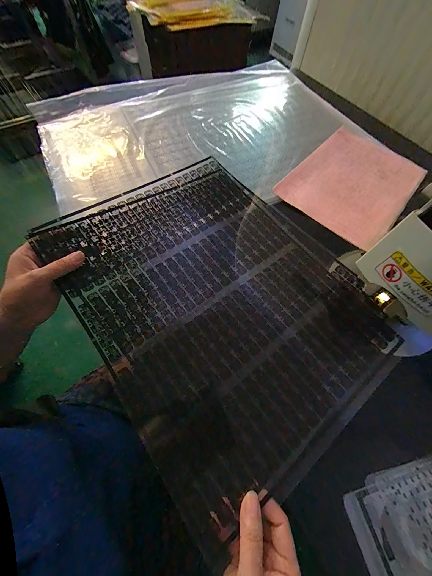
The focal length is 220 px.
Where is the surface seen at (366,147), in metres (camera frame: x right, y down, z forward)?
(0.348, -0.321, 0.498)

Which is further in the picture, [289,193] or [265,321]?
[289,193]

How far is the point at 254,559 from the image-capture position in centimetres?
17.7

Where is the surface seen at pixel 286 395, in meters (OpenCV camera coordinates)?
(0.089, 0.134, 0.262)

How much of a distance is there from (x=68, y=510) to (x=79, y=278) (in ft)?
1.065

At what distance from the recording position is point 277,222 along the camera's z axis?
0.388 m

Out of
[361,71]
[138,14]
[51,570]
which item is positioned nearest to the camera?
[51,570]

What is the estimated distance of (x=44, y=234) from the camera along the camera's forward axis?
1.003 ft

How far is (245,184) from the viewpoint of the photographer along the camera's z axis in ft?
1.396

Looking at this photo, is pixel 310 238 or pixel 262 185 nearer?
pixel 310 238

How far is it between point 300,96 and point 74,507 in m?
1.000

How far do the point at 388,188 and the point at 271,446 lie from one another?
0.528 meters

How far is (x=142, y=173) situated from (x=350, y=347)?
0.480m

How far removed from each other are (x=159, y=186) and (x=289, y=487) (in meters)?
0.457

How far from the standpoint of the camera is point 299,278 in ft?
1.112

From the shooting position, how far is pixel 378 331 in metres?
0.304

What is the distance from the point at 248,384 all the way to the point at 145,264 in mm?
226

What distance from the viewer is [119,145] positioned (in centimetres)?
52.2

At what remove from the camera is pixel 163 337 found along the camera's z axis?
291 mm

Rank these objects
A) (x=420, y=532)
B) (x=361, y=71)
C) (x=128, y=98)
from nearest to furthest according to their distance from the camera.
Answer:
(x=420, y=532)
(x=128, y=98)
(x=361, y=71)

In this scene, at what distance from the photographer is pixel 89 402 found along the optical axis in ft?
1.312

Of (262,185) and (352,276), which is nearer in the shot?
(352,276)

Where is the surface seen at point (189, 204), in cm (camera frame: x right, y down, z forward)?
(-4.6, -14.8, 39.2)
